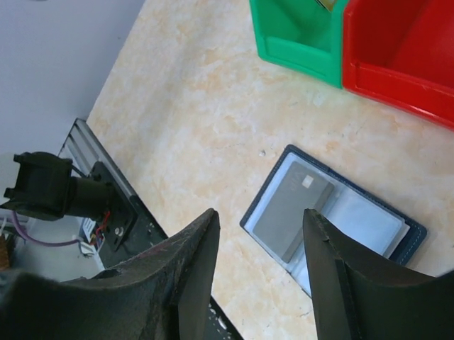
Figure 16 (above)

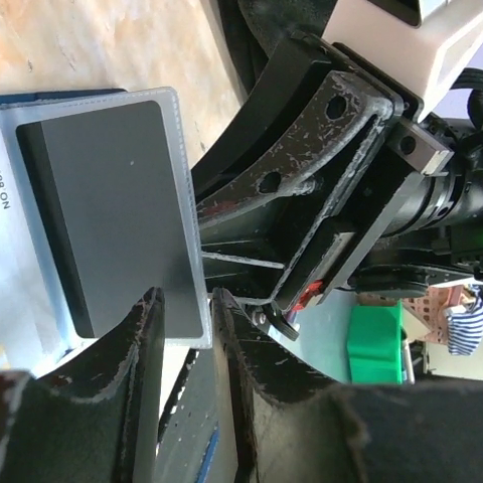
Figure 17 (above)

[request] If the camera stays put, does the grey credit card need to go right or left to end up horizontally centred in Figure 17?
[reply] right
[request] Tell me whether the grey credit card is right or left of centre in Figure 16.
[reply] right
